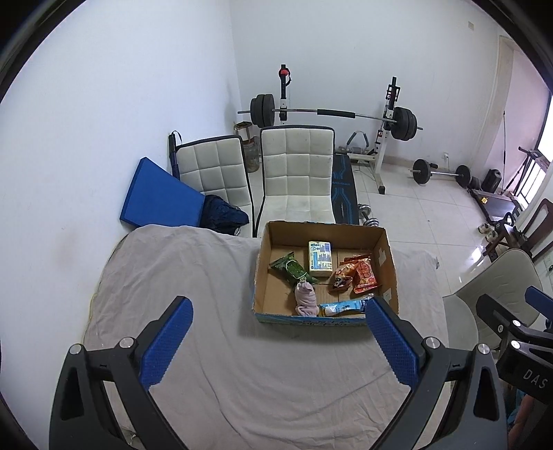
Operator: Judge whether the cardboard box at (x=263, y=273) lies more than 30 cm away from the camera.
[A] No
[B] Yes
Robot: [B]
Operator: farther from camera: the pale carton at (x=320, y=260) or the blue mat at (x=159, y=197)?
[A] the pale carton
[B] the blue mat
Robot: [B]
Operator: How far does the green packet at (x=289, y=270) lie from the point of view of this shot?
[A] 111.2 cm
[B] 38.9 cm
[C] 78.3 cm
[D] 55.2 cm
Robot: [D]
Operator: how far away is the pink pouch at (x=306, y=299) from the camera in this shot
[A] 138.4 cm
[B] 48.6 cm
[C] 82.0 cm
[D] 28.8 cm
Robot: [B]
